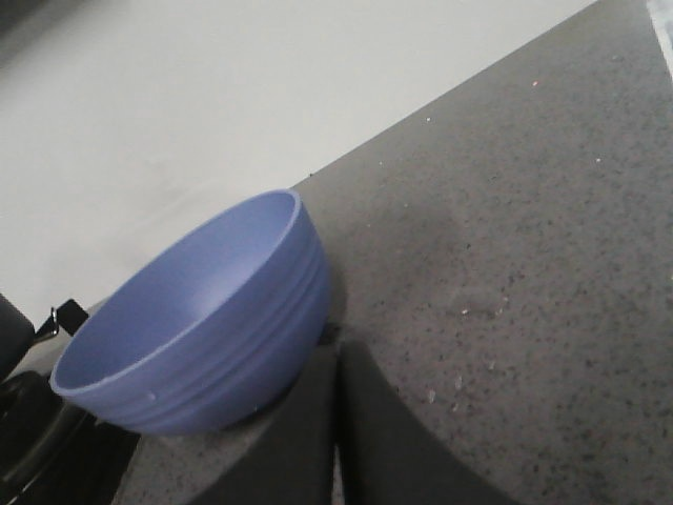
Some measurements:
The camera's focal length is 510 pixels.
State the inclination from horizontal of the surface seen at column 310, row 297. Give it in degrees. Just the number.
70
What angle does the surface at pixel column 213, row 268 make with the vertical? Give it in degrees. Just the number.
16
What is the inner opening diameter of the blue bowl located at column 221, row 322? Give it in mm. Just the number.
155
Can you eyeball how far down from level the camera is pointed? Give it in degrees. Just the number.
23
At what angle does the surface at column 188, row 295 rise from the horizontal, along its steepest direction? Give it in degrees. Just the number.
73
